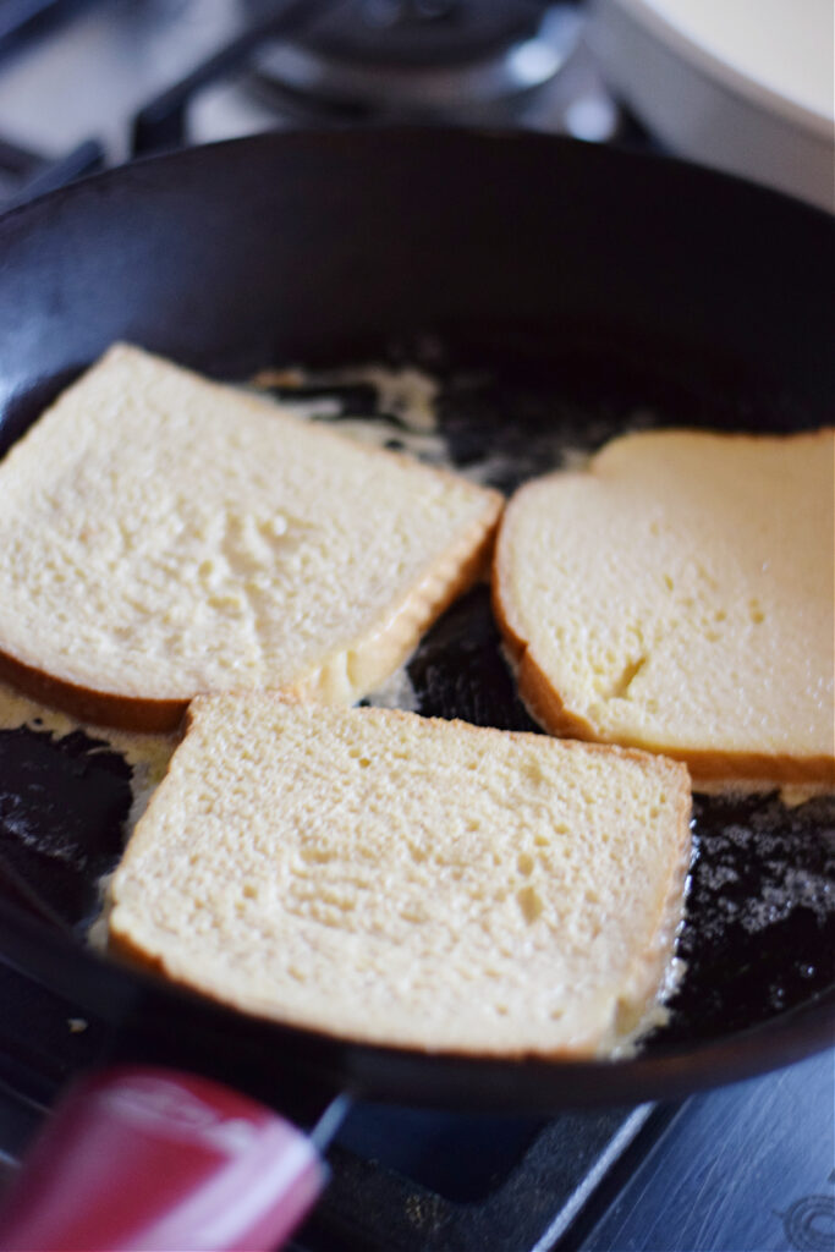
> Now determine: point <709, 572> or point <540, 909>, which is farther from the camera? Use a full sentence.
Ranking point <709, 572> and point <540, 909> by depth, the farther comes out as point <709, 572>.
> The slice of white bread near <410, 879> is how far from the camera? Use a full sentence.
The camera is separated from the slice of white bread near <410, 879> by 15.2 in.
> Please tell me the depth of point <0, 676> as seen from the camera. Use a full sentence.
The camera is separated from point <0, 676> by 17.3 in.
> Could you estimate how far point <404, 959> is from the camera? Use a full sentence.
Point <404, 959> is at a depth of 14.5 in.
